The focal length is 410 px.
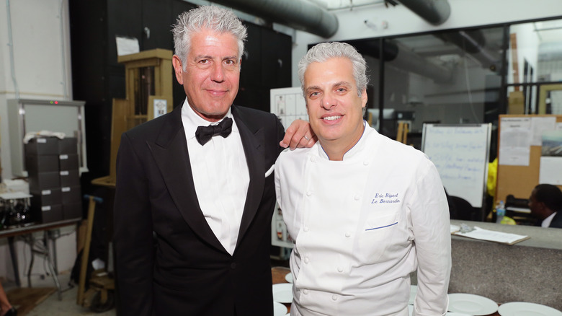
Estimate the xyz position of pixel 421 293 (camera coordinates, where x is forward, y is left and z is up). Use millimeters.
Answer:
(1291, -442, -427)

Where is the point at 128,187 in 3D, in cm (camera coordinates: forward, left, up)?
(130, 48, -9)

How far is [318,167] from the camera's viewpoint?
134cm

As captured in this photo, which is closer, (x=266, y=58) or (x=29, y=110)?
(x=29, y=110)

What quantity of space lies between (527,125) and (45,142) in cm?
499

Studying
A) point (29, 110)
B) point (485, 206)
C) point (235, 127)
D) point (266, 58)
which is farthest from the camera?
point (266, 58)

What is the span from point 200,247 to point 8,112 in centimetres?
380

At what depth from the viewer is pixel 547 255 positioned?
1.81 meters

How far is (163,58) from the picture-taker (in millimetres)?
3254

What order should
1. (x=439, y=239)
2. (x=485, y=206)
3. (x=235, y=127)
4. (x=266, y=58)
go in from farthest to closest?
(x=266, y=58) → (x=485, y=206) → (x=235, y=127) → (x=439, y=239)

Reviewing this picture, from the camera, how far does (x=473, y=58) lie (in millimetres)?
5715

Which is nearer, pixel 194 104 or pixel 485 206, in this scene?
pixel 194 104

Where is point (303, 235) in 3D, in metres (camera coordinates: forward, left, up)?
(1.31, -0.07, -0.25)

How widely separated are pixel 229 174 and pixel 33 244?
12.7 ft

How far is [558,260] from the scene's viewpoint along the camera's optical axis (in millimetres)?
1798

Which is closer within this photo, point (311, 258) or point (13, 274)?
point (311, 258)

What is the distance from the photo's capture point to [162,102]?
10.6ft

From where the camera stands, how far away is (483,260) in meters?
1.94

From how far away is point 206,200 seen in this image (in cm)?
137

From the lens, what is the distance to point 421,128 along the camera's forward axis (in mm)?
6098

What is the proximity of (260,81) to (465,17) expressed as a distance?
297 cm

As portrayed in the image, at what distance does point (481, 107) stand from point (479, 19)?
1187mm

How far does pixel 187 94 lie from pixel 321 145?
480mm
